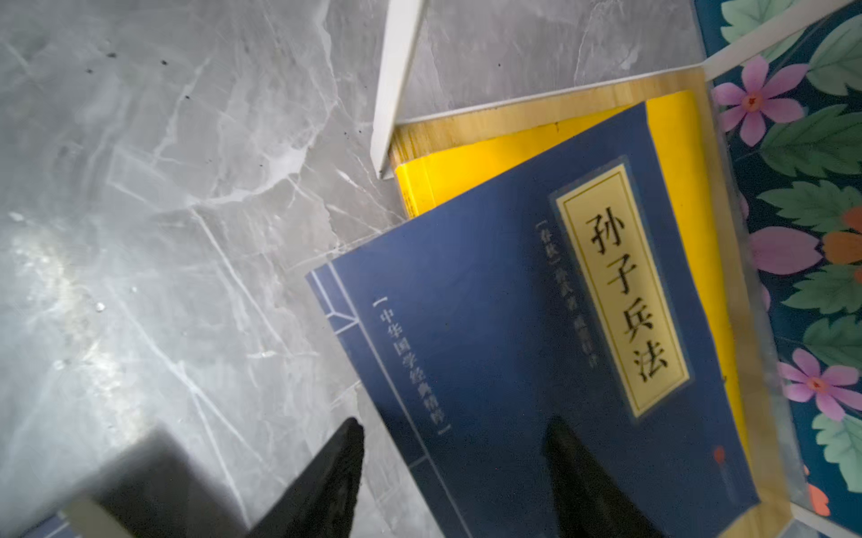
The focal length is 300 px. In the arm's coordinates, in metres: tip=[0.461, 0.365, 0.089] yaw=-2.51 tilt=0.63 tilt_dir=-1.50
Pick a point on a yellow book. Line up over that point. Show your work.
Yellow book: pixel (490, 158)
Spot straight below the gripper: (446, 433)
Gap right in the image ≈ 0.022 m
Gap up in the image ≈ 0.089 m
Image right, in the arm's axes = (cos(yaw), sin(yaw)) = (cos(-2.51), sin(-2.51)) = (-0.807, -0.590)
Image up, in the arm's axes = (-sin(yaw), cos(yaw)) = (0.590, -0.807)
Move = gap right · image right + gap up · image up = 0.022 · (-0.807, -0.590) + 0.089 · (0.590, -0.807) = (0.035, -0.085) m
Goal = tip + move = (0.461, 0.365) + (0.035, -0.085) = (0.496, 0.280) m
Distance to move = √(0.035² + (-0.085)²) = 0.092 m
Already lined up (within 0.02 m)? 0.092 ≥ 0.02, so no
